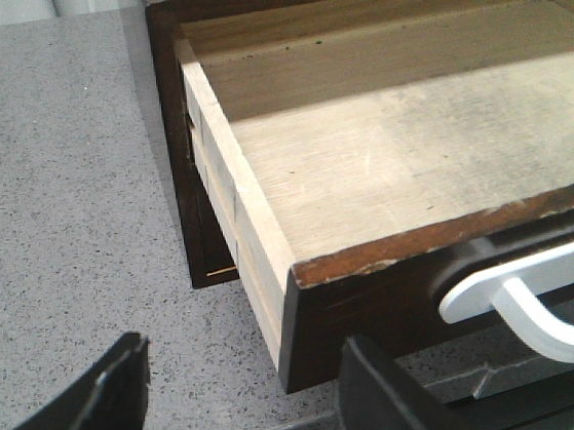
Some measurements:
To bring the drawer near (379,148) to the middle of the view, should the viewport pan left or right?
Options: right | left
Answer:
right
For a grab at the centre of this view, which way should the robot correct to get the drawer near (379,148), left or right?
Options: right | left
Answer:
right
